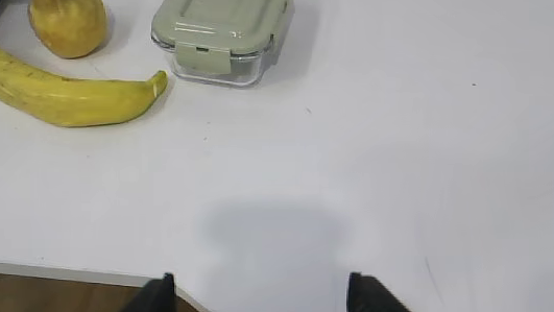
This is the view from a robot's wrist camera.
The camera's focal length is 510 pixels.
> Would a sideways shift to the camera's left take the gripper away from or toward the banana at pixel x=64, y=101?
Toward
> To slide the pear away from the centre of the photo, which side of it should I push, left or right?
Right
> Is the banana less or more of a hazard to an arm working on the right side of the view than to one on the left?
Less
